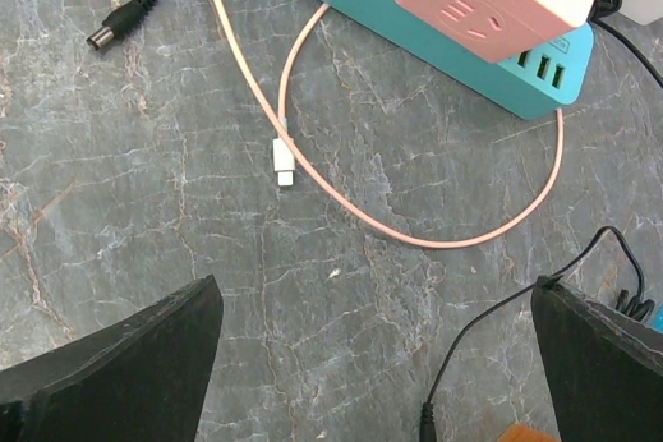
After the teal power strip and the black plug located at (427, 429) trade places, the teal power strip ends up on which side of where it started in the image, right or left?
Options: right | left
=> left
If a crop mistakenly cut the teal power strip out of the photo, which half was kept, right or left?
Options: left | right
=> left
